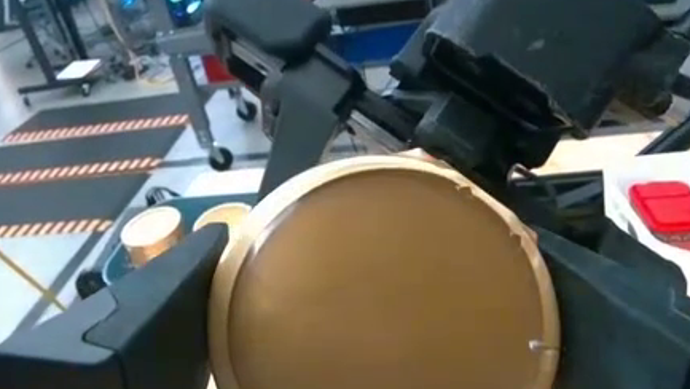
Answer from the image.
The depth at the spot at pixel (580, 157) is 655 mm.
When the spot at pixel (274, 203) and the spot at pixel (58, 270) are compared by camera distance, the farther is the spot at pixel (58, 270).
Seen from the camera, the spot at pixel (244, 45) lies at a depth of 172 mm.
Comparing the spot at pixel (121, 26) and the spot at pixel (341, 246), the smaller distance from the camera belongs to the spot at pixel (341, 246).
The spot at pixel (161, 86) has a depth from the camera of 3553 mm.
